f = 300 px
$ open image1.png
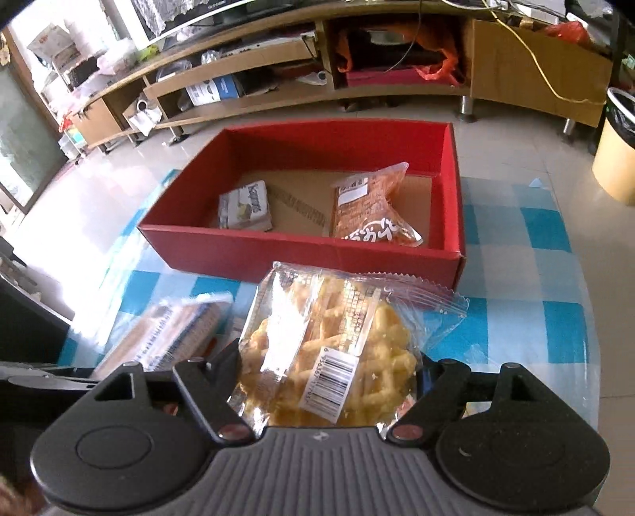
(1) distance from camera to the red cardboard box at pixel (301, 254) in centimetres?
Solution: Along the camera's viewing axis, the red cardboard box at pixel (301, 254) is 20.5 centimeters out.
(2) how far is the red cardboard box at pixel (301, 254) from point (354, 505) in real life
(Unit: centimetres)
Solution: From point (354, 505) to the red cardboard box at pixel (301, 254) it is 17.7 centimeters.
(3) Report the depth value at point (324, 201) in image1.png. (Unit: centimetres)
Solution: Looking through the camera, point (324, 201) in image1.png is about 31.5 centimeters away.
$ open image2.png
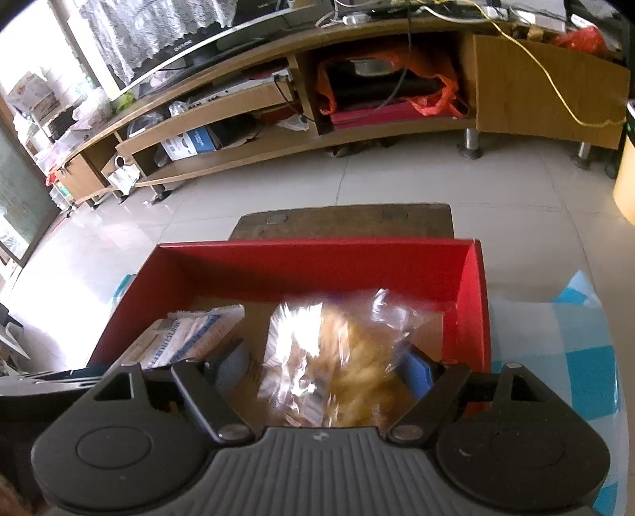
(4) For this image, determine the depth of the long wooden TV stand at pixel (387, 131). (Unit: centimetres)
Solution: From the viewpoint of this photo, the long wooden TV stand at pixel (387, 131) is 65.3 centimeters away.
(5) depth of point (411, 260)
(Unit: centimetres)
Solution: The estimated depth of point (411, 260) from the camera is 19.4 centimeters.
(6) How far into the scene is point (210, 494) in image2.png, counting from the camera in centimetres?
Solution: Looking through the camera, point (210, 494) in image2.png is about 3.7 centimeters away.
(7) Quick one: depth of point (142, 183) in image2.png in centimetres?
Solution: Looking through the camera, point (142, 183) in image2.png is about 93.9 centimeters away.
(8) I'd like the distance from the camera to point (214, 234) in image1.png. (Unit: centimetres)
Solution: In camera coordinates, point (214, 234) in image1.png has a depth of 21.6 centimeters.
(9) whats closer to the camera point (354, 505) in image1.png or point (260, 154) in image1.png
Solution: In the depth comparison of point (354, 505) in image1.png and point (260, 154) in image1.png, the closer one is point (354, 505) in image1.png.
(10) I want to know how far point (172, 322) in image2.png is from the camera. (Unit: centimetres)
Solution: Seen from the camera, point (172, 322) in image2.png lies at a depth of 21.6 centimeters.
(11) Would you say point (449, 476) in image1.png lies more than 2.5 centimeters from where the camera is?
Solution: yep
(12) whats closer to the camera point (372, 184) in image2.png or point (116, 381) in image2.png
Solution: Comparing how far point (372, 184) in image2.png and point (116, 381) in image2.png are from the camera, the nearer is point (116, 381) in image2.png.
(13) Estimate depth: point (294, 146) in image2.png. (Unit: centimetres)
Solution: Seen from the camera, point (294, 146) in image2.png lies at a depth of 72.4 centimeters.
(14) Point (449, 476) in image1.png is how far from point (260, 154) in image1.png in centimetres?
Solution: A string stretched from point (260, 154) in image1.png to point (449, 476) in image1.png would measure 38.4 centimeters.
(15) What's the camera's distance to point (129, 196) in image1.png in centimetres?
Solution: The photo places point (129, 196) in image1.png at a depth of 97.0 centimeters.
